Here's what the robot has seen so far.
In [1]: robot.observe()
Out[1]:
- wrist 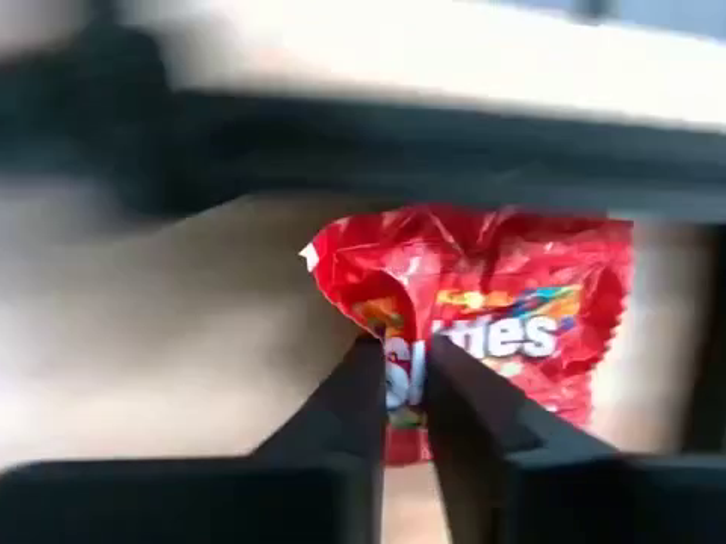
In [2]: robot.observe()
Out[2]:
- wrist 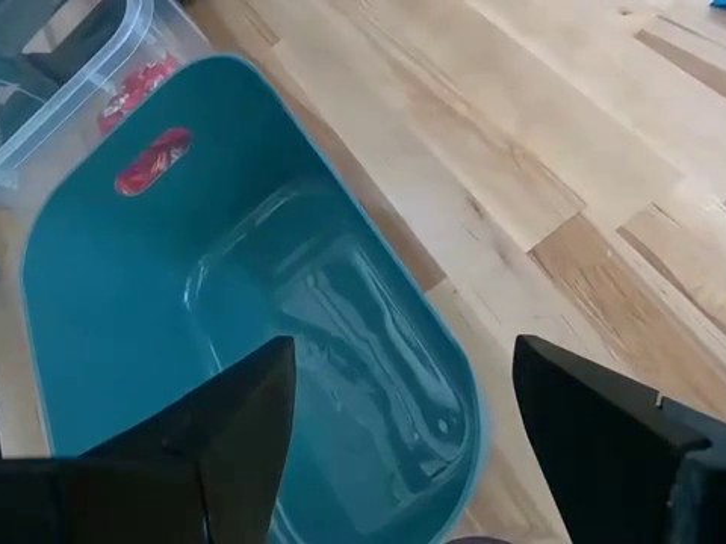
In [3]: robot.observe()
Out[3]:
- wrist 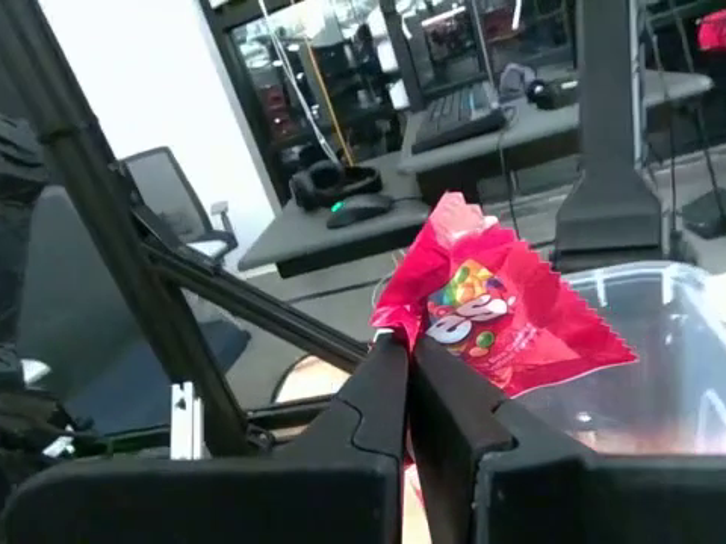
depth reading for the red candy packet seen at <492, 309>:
4.4 inches
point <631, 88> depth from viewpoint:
13.2 inches
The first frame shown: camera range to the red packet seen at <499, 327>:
4.4 inches
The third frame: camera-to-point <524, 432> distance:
2.5 inches
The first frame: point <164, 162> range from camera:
3.5 inches
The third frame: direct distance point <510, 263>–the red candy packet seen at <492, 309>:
0.5 inches
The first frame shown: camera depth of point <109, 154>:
3.5 inches
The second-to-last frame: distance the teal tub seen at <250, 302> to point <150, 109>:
5.7 inches
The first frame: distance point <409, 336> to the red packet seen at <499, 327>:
1.0 inches
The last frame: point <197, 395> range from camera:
17.0 inches
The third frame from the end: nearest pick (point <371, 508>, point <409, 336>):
point <371, 508>
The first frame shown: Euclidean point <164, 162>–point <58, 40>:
1.1 inches
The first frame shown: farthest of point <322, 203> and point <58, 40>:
point <322, 203>
